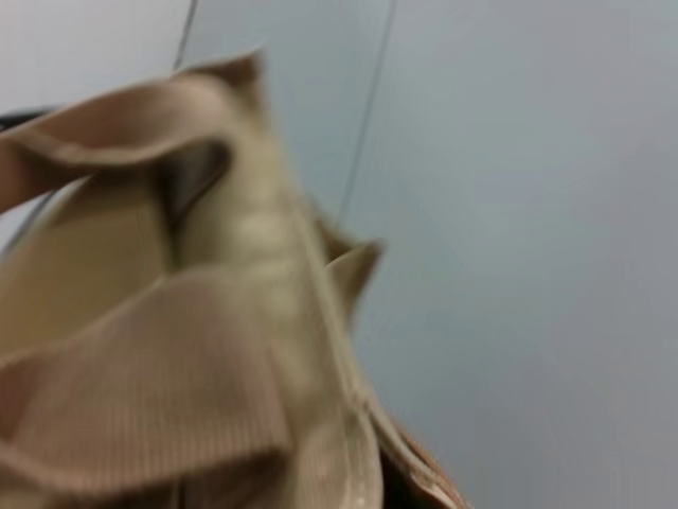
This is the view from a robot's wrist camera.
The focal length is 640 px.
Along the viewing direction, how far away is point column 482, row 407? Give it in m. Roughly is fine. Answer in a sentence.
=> From the lens, point column 482, row 407 is about 0.56 meters away.
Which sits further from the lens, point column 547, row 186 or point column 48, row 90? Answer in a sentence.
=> Measured from the camera, the farther of point column 48, row 90 and point column 547, row 186 is point column 48, row 90.
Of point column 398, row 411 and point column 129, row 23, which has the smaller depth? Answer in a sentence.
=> Between point column 398, row 411 and point column 129, row 23, the one that comes first in depth is point column 398, row 411.
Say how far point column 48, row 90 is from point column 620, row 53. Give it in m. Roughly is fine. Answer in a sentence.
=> As the crow flies, point column 48, row 90 to point column 620, row 53 is 0.68 meters.
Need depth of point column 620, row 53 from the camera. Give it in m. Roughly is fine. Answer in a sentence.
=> The range from the camera to point column 620, row 53 is 0.55 meters.
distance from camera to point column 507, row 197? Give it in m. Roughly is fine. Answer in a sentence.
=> The depth of point column 507, row 197 is 0.59 meters.
